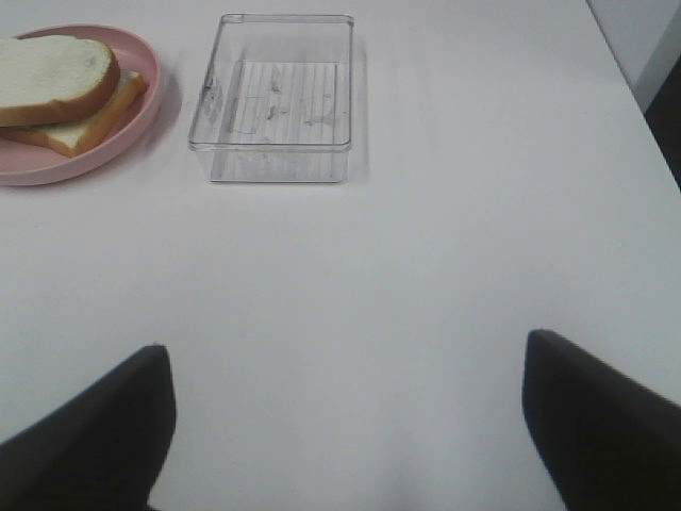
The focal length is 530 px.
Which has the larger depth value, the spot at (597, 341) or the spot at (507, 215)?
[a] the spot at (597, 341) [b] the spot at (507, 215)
[b] the spot at (507, 215)
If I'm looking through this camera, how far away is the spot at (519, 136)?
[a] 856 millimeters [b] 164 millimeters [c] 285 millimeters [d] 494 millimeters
[d] 494 millimeters
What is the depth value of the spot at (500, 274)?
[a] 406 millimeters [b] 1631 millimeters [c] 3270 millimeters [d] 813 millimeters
[a] 406 millimeters
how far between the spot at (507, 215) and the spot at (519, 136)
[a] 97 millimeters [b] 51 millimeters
[a] 97 millimeters
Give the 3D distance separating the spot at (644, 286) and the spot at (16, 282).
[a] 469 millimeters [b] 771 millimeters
[a] 469 millimeters
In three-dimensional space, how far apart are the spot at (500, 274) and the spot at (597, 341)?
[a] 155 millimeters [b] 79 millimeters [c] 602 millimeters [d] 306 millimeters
[b] 79 millimeters
